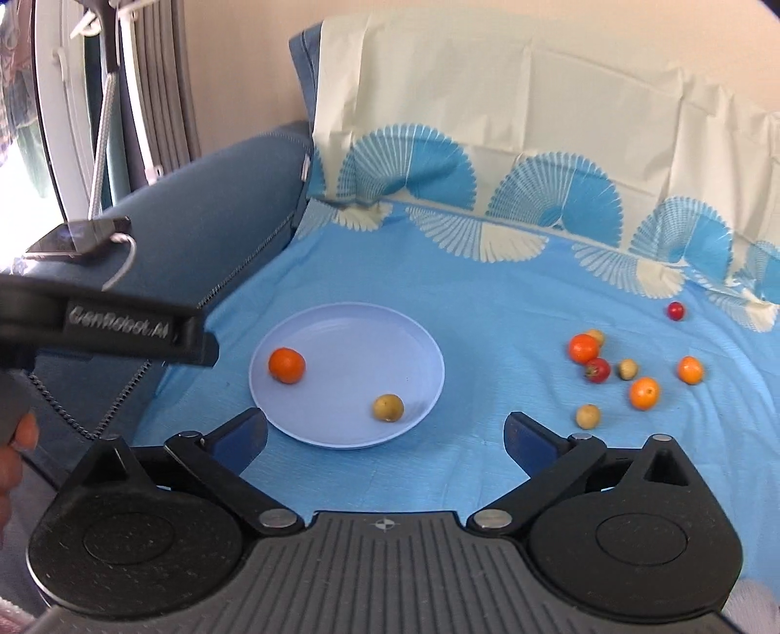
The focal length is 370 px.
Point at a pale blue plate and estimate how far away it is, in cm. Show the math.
Pixel: (361, 353)
Edges: (249, 376), (444, 376)
Apparent span = 444 - 249 = 195 px
Physical span ≈ 19.1 cm
Depth = focal length * physical span / apparent span = 370 * 19.1 / 195 = 36.2 cm
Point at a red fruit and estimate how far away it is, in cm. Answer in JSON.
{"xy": [597, 368], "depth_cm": 35.7}
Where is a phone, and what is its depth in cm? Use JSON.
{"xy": [87, 232], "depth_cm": 28.3}
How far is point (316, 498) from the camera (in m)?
0.270
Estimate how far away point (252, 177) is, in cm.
50.2
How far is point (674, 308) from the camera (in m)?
0.437
